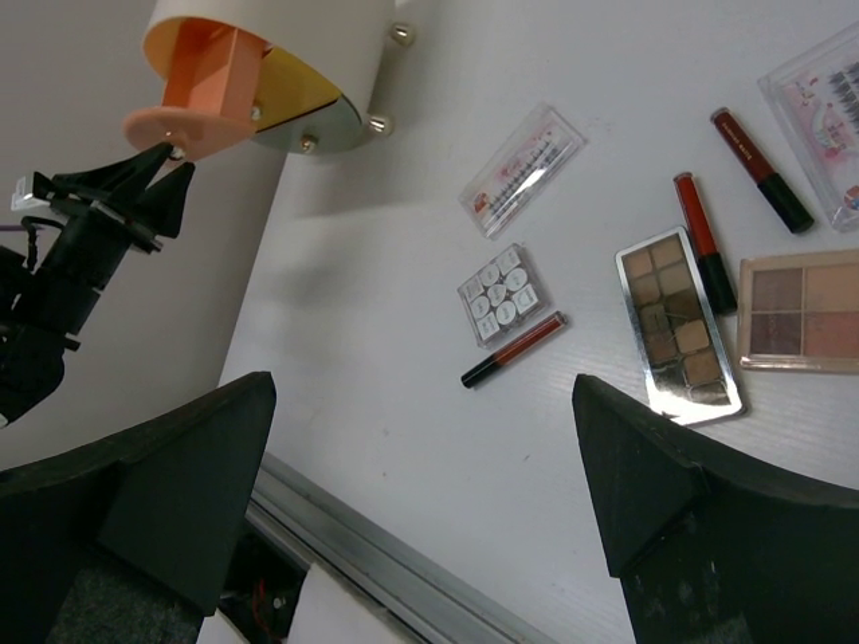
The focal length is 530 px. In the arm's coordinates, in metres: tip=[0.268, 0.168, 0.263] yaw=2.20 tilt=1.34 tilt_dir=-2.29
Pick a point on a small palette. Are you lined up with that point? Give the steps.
Small palette: at (505, 294)
Spot straight below the gripper: (713, 461)
Offset right in the picture: about -0.137 m
Offset up in the picture: about 0.147 m
Picture right, in the arm's axes = (cos(yaw), sin(yaw)) = (cos(2.20), sin(2.20)) = (-0.589, 0.808)
Picture up, in the arm's axes = (-sin(yaw), cos(yaw)) = (-0.808, -0.589)
Move = offset right * picture right + offset up * picture up = -0.137 * (-0.589, 0.808) + 0.147 * (-0.808, -0.589) = (-0.038, -0.197) m
Target = tip + move = (0.268, 0.168) + (-0.038, -0.197) = (0.230, -0.029) m
Distance to move = sqrt((-0.038)^2 + (-0.197)^2) = 0.201 m
Lined up (within 0.02 m)? 0.201 >= 0.02, so no
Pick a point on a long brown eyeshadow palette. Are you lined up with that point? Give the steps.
Long brown eyeshadow palette: at (693, 389)
Spot straight below the gripper: (713, 461)
Offset right in the picture: about -0.003 m
Offset up in the picture: about 0.043 m
Picture right, in the arm's axes = (cos(yaw), sin(yaw)) = (cos(2.20), sin(2.20)) = (-0.589, 0.808)
Picture up, in the arm's axes = (-sin(yaw), cos(yaw)) = (-0.808, -0.589)
Move = offset right * picture right + offset up * picture up = -0.003 * (-0.589, 0.808) + 0.043 * (-0.808, -0.589) = (-0.033, -0.028) m
Target = tip + move = (0.268, 0.168) + (-0.033, -0.028) = (0.235, 0.140) m
Distance to move = sqrt((-0.033)^2 + (-0.028)^2) = 0.043 m
Lined up (within 0.02 m)? 0.043 >= 0.02, so no
